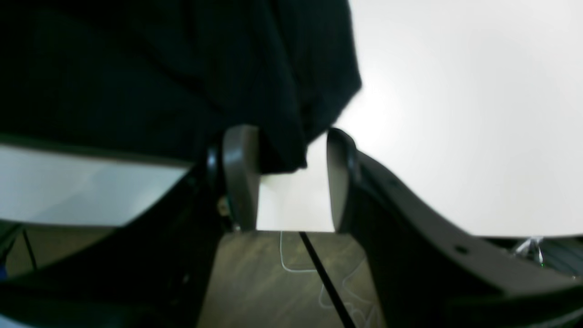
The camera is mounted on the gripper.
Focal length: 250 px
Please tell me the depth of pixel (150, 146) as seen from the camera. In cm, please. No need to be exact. 12 cm
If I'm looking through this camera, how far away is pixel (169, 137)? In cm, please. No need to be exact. 12 cm
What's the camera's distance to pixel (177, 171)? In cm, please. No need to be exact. 13 cm
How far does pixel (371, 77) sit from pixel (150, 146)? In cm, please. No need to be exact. 12 cm
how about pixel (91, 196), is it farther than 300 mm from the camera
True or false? False
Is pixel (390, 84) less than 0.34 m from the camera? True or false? True
